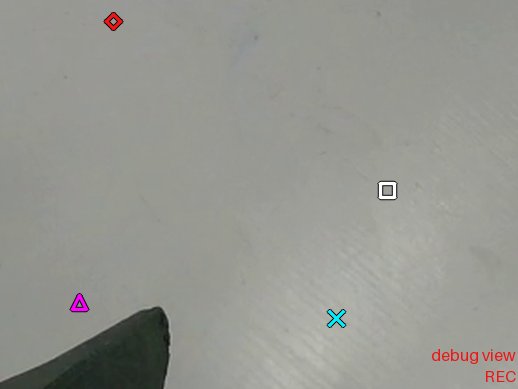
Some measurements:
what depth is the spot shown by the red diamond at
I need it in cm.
Roughly 39.4 cm.
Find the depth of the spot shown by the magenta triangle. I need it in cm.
It's roughly 34.3 cm from the lens.
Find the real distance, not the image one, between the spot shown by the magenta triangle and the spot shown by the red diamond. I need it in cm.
Close to 15.8 cm.
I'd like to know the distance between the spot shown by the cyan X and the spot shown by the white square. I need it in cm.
Straight line: 7.9 cm.
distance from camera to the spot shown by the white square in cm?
Close to 37.3 cm.
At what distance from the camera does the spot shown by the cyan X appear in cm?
Roughly 34.8 cm from the viewpoint.
